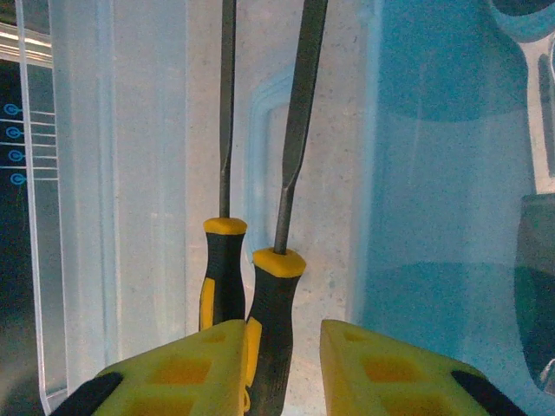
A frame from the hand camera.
**Compare the depth of pixel (260, 236) and pixel (17, 353); which is closer to the camera?**
Pixel (260, 236)

**Find the depth of pixel (404, 350). I need it in m.**
Approximately 0.071 m

**Depth estimate for pixel (246, 141), please. I need it in m.**
Approximately 0.242 m

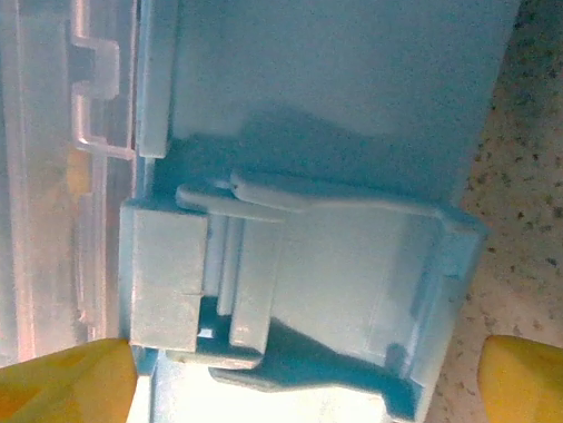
**Find the depth of pixel (347, 421). I need it in m.**
Approximately 0.097 m

**Depth estimate for pixel (253, 282), please. I need it in m.**
Approximately 0.081 m

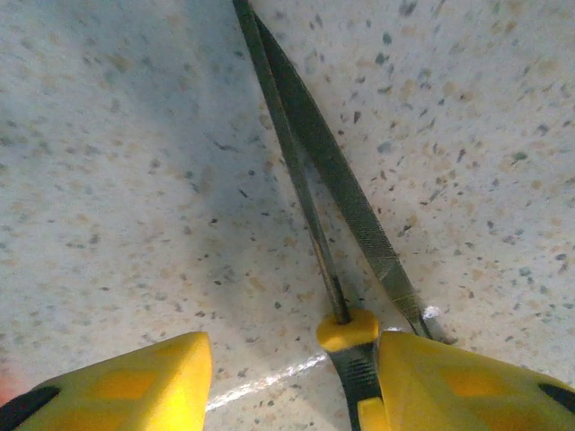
**Find the depth of pixel (55, 308). I need it in m.**
Approximately 0.110 m

**Depth estimate for pixel (11, 287), please. I need it in m.**
Approximately 0.110 m

